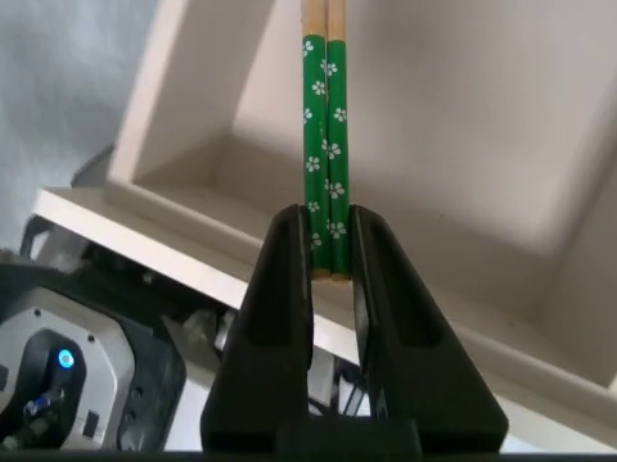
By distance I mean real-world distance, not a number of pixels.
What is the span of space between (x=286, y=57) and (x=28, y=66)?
0.75 m

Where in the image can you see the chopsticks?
[320, 143]

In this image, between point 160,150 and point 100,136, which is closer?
point 160,150

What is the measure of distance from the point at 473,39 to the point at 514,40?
3.4 cm

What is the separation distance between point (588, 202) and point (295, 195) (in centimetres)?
25.5

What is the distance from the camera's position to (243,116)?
0.43 metres

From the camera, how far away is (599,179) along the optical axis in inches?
13.72

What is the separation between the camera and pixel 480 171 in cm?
38.6

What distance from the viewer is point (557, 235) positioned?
370 millimetres

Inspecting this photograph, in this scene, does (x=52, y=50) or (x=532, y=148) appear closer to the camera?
(x=532, y=148)

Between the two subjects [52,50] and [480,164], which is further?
[52,50]

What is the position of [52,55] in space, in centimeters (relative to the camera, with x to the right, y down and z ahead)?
(-53.5, -36.7, 85.5)

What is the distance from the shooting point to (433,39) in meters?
0.39

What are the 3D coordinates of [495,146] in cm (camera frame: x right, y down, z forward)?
(16.8, -7.6, 38.1)

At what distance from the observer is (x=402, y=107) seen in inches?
15.62

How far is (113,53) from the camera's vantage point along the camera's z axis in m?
0.82

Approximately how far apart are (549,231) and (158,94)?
34.5cm

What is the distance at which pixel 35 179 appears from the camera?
2.991 feet
